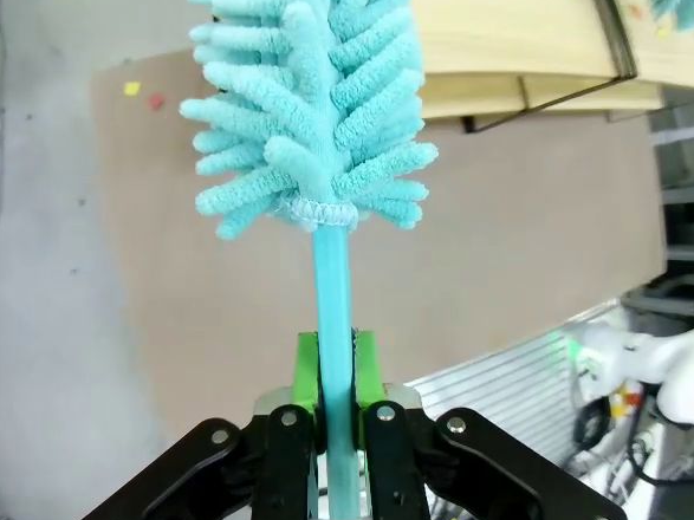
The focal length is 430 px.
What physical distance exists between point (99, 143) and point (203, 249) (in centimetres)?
22.8

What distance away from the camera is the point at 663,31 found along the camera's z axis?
1.376 ft

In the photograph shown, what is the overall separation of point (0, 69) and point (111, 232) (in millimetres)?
1397

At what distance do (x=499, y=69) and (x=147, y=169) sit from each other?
1.591 ft

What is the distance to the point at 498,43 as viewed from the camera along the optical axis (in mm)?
331

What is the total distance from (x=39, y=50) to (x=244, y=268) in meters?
1.469

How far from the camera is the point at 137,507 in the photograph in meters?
0.077

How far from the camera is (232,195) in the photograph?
0.349ft

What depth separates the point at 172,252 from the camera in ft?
1.924

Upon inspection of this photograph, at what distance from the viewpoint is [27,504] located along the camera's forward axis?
4.022 ft

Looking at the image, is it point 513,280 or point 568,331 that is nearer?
point 513,280

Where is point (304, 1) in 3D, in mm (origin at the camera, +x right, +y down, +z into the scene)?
(-10, -64, 93)

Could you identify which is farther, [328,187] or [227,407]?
[227,407]

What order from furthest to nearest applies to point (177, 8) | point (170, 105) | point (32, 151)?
point (177, 8)
point (32, 151)
point (170, 105)

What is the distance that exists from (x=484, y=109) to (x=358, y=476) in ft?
1.708

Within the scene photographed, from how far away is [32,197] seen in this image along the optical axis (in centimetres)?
126.0

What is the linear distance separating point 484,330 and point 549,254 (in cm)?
20.6

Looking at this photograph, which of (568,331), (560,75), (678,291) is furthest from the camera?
(678,291)

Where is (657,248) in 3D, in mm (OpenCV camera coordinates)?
(796, -27, 899)

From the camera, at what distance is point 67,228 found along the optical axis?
1305 millimetres

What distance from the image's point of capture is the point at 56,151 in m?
1.281

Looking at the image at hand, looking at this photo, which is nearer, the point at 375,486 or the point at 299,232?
the point at 375,486

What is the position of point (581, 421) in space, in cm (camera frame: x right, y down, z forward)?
(66.3, 45.7, 103.4)
